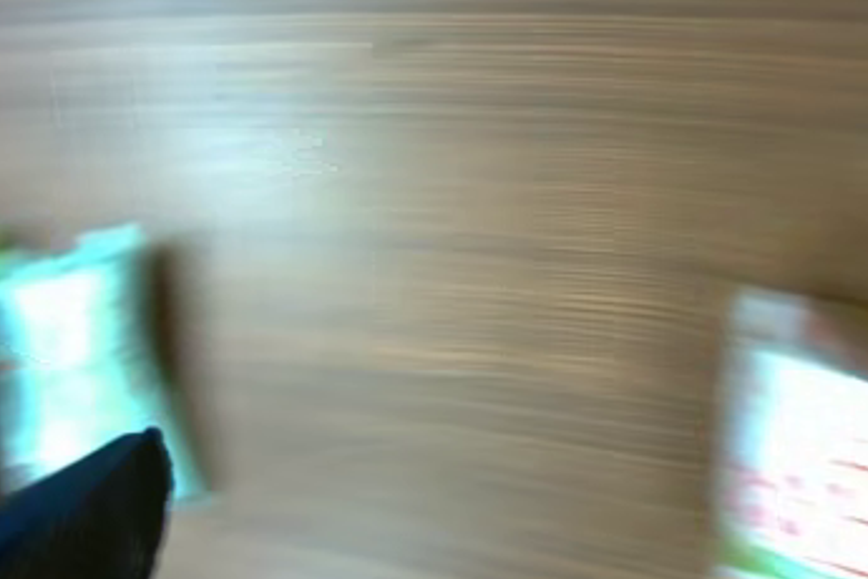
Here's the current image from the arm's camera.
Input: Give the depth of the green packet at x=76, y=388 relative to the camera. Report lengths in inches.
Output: The camera is 14 inches from the green packet at x=76, y=388.
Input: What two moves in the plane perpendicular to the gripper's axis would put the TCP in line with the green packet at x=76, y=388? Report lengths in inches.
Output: The in-plane displacement from the gripper axis to the green packet at x=76, y=388 amounts to 8 inches to the left and 6 inches down.
